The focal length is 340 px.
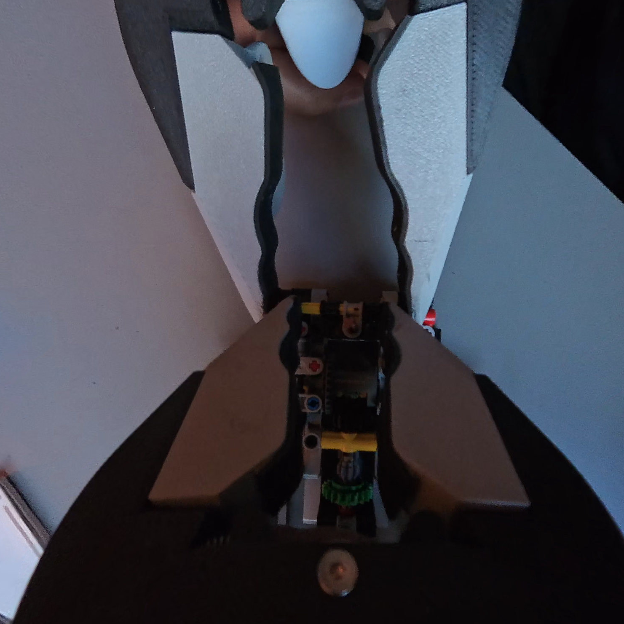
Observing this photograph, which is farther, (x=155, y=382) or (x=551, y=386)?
(x=155, y=382)

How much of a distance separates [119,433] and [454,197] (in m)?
0.19

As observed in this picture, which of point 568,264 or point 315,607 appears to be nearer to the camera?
point 315,607

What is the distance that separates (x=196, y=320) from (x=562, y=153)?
21.0 cm

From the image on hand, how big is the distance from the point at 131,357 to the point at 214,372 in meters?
0.11

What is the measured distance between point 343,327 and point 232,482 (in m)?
0.09

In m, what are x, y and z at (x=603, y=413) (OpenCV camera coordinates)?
(0.145, 0.051, 0.153)

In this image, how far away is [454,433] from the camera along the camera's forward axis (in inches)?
2.82

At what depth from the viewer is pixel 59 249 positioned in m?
0.20

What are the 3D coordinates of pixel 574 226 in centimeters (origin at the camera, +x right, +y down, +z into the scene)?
(13.6, -4.3, 16.7)

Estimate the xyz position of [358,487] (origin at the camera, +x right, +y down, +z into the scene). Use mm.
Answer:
(20, 75, 136)

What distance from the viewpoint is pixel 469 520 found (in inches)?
2.20

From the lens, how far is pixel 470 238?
17.3cm

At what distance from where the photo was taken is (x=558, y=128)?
0.24 metres

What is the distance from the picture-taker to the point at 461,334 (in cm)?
16.7

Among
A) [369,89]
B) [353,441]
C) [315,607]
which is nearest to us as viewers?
[315,607]

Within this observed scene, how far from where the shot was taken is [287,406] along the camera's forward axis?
82 millimetres

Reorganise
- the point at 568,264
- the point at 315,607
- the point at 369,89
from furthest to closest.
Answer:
the point at 568,264 > the point at 369,89 > the point at 315,607

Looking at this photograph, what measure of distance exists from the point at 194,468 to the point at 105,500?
0.051 feet

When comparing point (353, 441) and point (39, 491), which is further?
point (39, 491)

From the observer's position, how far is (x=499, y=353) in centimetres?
16.3

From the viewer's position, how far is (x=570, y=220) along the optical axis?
0.17m

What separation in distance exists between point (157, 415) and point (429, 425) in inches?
2.51
